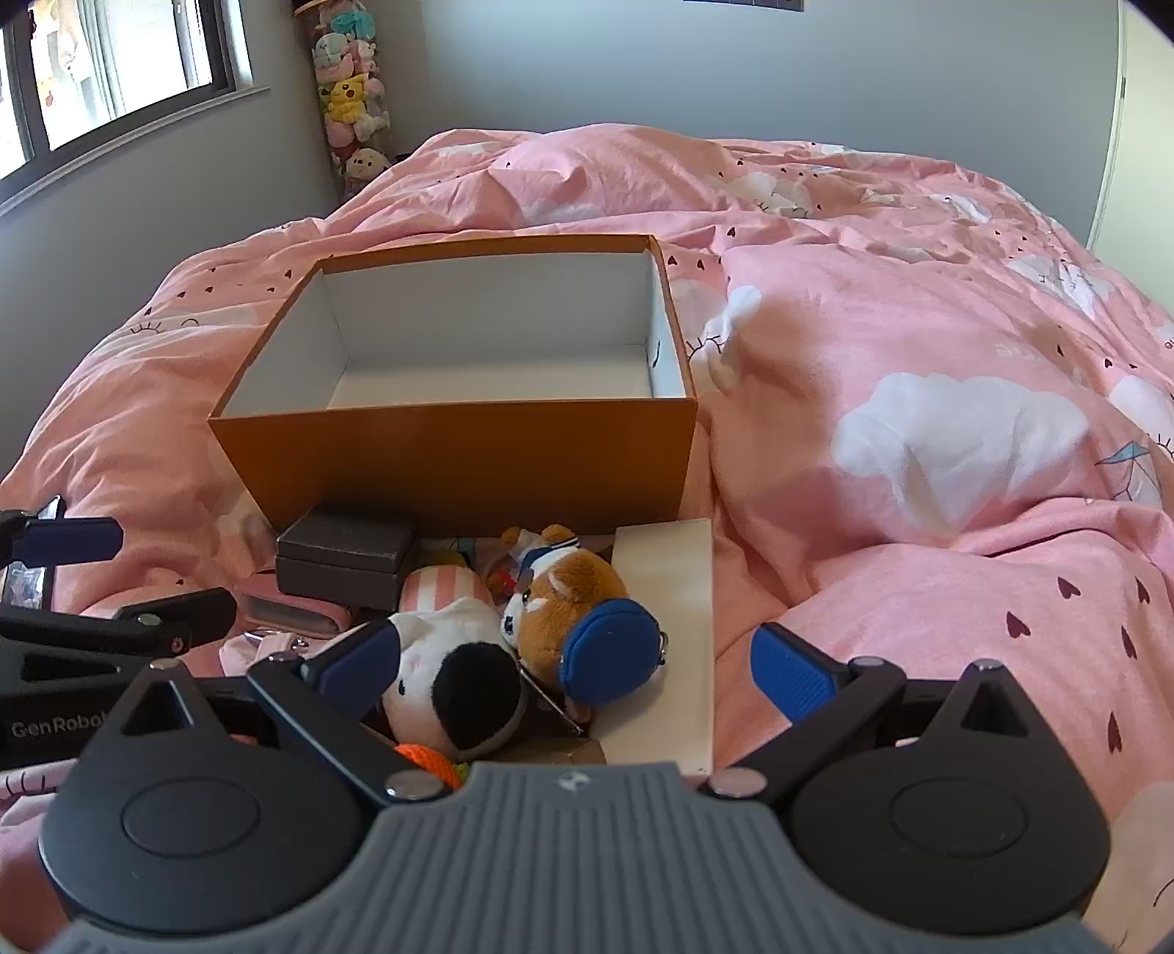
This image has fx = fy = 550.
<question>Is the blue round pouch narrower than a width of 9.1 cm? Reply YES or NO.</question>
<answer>YES</answer>
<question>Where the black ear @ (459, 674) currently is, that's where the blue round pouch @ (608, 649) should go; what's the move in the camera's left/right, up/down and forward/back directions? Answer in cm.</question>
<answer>left 6.2 cm, down 1.2 cm, back 0.2 cm</answer>
